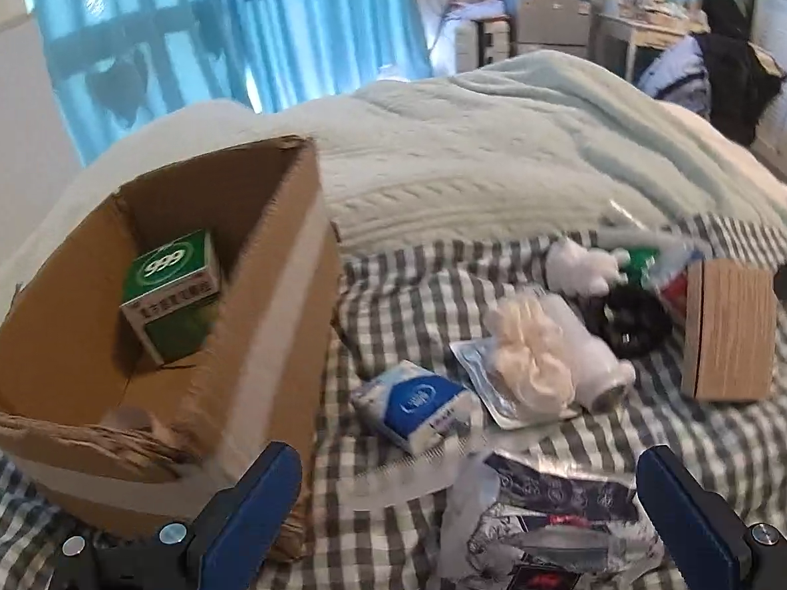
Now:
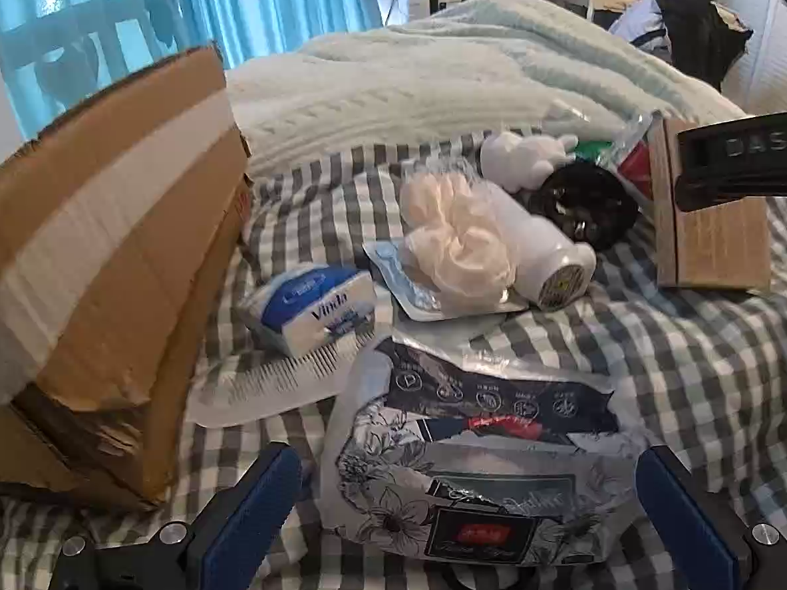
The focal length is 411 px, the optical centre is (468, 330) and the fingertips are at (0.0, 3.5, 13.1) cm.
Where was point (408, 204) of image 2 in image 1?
[497, 330]
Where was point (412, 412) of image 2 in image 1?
[507, 505]
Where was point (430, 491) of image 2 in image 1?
[522, 558]
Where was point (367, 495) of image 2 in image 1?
[479, 560]
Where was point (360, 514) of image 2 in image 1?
[472, 570]
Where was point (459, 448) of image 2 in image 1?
[540, 531]
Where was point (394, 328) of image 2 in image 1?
[486, 431]
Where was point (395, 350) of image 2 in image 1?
[495, 460]
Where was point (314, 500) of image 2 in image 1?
[427, 555]
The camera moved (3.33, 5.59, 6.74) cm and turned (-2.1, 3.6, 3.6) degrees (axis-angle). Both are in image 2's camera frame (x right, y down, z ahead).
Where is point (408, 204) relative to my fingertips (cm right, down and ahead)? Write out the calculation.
In image 1: (497, 330)
Lens distortion: small
Corrected for the turn = (497, 330) rotated by (2.1, -3.6, -3.6) degrees = (471, 314)
Shift in y = 314 − 204 = 110 px
Pixels from centre = 314 − 330 = -16 px
Depth = (focal length × move down − pixels from centre × move ahead) ÷ shift = (411 × 5.59 − (-16) × 6.74) ÷ 110 = (2297.49 − (-107.84)) ÷ 110 = 2405.33 ÷ 110 = 21.9 cm
Right of the camera ≈ -3.3 cm
Down from the camera ≈ -7.0 cm
From the fingertips = (right, down, depth) − fingertips = (-3.3, -7.0, 21.9) − (0.0, 3.5, 13.1) = (-3.3, -10.5, 8.8) cm
Between the fingers? no
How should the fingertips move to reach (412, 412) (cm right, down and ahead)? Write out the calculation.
In image 1: (507, 505)
Lens distortion: too large to triangulate
Estimated depth ≈ 12.9 cm
Right of the camera = (x − centre x) × depth ÷ focal length = (412 − 468) × 12.9 ÷ 411 = -1.8 cm
Down from the camera = (y − centre y) × depth ÷ focal length = (412 − 330) × 12.9 ÷ 411 = 2.6 cm
From the fingertips = (right, down, depth) − fingertips = (-1.8, 2.6, 12.9) − (0.0, 3.5, 13.1) = (-1.8, -0.9, -0.2) cm
Between the fingers? yes
